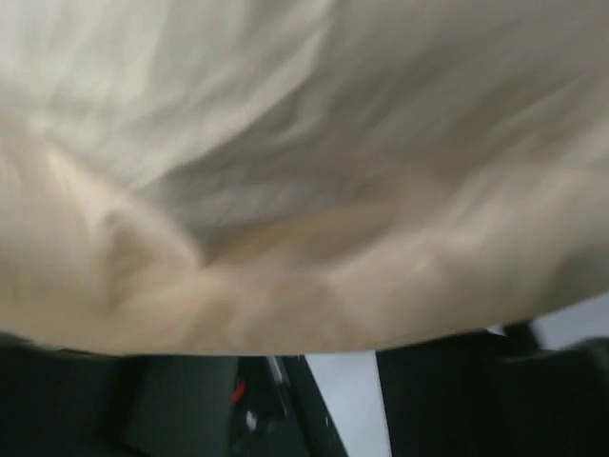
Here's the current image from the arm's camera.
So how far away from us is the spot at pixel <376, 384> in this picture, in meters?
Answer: 0.385
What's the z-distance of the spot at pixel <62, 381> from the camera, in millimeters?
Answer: 47
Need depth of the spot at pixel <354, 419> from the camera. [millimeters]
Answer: 371
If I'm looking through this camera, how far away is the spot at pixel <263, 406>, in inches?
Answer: 16.9
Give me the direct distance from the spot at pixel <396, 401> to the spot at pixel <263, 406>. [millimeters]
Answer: 362
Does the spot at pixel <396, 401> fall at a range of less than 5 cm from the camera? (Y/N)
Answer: N
